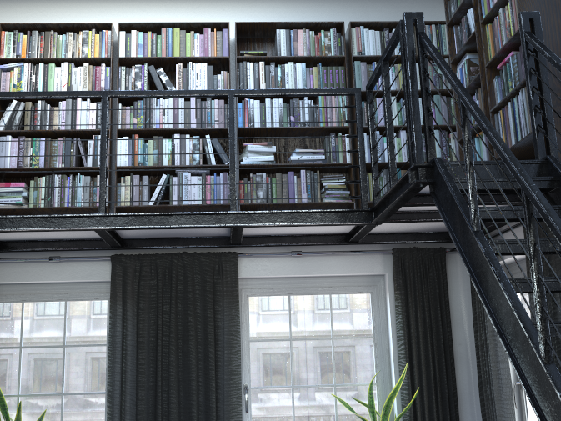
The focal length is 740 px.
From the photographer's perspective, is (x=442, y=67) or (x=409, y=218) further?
(x=409, y=218)

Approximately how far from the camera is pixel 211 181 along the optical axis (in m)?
5.43

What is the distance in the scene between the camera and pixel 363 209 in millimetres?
4760

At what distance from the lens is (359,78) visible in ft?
18.6

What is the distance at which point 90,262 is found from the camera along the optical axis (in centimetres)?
552

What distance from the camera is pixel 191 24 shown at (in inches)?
223

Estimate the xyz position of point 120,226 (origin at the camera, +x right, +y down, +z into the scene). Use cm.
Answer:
(-101, 10, 466)

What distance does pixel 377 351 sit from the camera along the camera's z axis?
5.66 meters

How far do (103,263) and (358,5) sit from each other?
293 centimetres

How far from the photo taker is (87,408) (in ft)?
17.9

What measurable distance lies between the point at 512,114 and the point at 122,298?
2984mm

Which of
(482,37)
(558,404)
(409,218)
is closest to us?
(558,404)

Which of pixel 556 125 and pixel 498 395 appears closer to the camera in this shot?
pixel 556 125

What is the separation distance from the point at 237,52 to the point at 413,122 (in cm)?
255

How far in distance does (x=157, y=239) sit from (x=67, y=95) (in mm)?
1318

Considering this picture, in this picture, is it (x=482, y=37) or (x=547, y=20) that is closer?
(x=547, y=20)

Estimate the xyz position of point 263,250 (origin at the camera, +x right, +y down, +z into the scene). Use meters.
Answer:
(-0.13, 0.30, 5.63)

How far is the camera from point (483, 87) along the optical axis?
4533mm

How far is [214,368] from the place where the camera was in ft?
17.4

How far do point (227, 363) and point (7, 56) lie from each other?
2.82 metres

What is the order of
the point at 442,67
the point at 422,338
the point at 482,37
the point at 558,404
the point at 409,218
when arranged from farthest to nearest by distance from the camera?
the point at 422,338 > the point at 409,218 > the point at 482,37 > the point at 442,67 > the point at 558,404

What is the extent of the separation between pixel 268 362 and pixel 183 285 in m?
0.87

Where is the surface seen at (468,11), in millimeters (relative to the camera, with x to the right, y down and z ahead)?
(1273, -1352, 4977)
